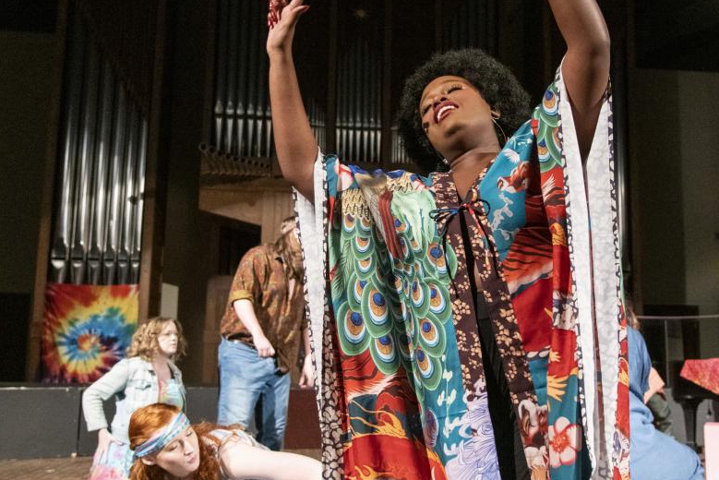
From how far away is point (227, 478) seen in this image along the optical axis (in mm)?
2702

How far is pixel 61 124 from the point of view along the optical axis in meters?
9.47

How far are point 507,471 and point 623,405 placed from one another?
0.67 ft

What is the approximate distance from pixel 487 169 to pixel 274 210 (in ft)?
26.3

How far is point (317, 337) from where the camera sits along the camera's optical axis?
4.85 feet

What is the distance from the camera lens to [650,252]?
11.0 metres

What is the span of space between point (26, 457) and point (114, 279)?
2058mm

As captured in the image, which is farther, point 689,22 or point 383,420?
point 689,22

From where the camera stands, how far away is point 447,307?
1.38m

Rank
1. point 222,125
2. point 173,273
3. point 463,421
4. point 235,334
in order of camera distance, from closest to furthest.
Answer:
1. point 463,421
2. point 235,334
3. point 222,125
4. point 173,273

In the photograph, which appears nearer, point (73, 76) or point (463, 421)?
point (463, 421)

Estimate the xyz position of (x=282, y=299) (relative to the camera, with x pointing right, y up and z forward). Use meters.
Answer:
(-0.36, -0.29, 4.39)

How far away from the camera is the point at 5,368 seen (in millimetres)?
10936

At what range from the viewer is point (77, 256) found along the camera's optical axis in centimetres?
922

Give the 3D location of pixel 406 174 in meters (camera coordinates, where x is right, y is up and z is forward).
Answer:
(0.08, 0.11, 1.53)

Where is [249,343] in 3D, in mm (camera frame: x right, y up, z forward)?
(-518, -497, 4352)

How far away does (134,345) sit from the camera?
15.9 ft

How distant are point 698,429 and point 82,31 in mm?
7245

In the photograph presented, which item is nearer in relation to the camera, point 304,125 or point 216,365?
point 304,125

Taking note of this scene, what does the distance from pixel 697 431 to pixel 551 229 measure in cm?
613

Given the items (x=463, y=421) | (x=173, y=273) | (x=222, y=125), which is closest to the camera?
(x=463, y=421)

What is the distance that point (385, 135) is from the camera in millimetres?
8794

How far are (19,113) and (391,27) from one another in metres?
4.72
